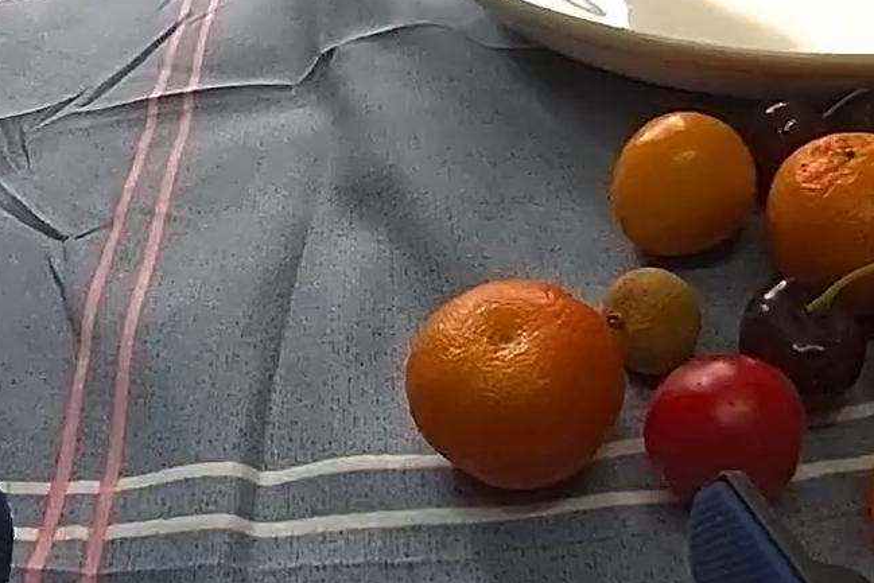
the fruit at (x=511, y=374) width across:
4.3 cm
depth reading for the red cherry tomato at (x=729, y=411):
14.2 cm
